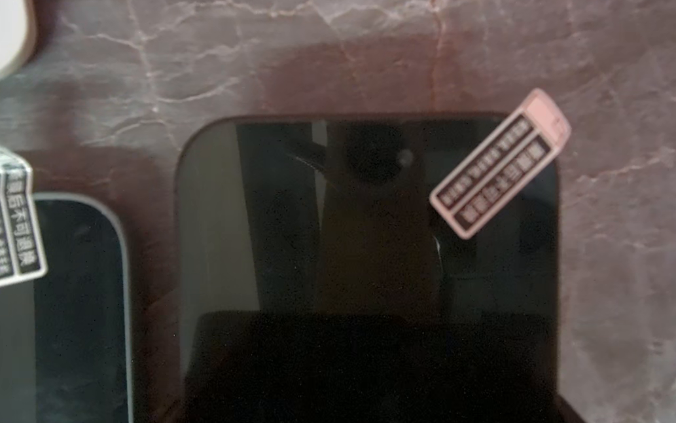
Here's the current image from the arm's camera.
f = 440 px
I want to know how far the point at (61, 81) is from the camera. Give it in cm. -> 10cm.
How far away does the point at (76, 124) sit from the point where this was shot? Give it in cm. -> 10cm.
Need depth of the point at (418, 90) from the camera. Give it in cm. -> 11cm.
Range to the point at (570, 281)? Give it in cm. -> 12cm.
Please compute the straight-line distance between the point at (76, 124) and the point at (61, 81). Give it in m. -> 0.01m.
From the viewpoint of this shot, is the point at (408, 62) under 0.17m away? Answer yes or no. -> Yes.
